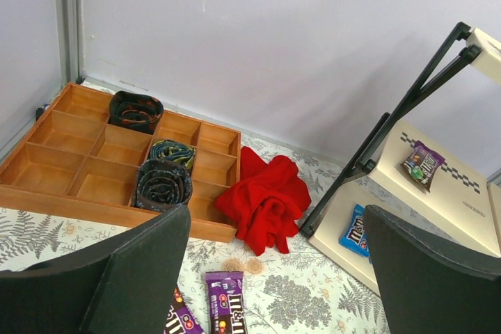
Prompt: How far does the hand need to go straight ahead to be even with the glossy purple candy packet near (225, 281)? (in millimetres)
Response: 85mm

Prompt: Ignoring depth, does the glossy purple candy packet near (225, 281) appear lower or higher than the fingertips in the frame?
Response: lower

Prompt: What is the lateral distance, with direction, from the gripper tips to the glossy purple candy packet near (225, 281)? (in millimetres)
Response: 88mm to the left

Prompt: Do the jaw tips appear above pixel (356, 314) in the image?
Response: yes

